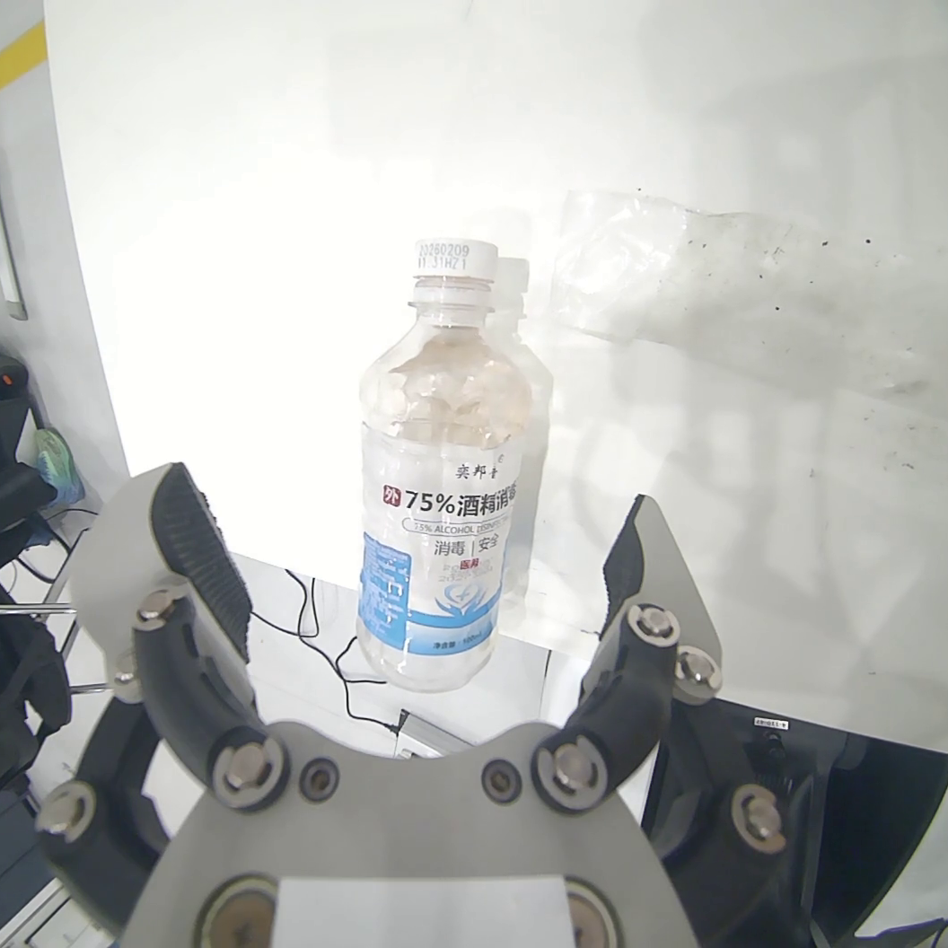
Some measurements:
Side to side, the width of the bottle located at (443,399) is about 0.06m.
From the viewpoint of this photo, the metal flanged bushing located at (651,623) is 0.08m away.
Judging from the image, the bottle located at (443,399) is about 0.18m long.
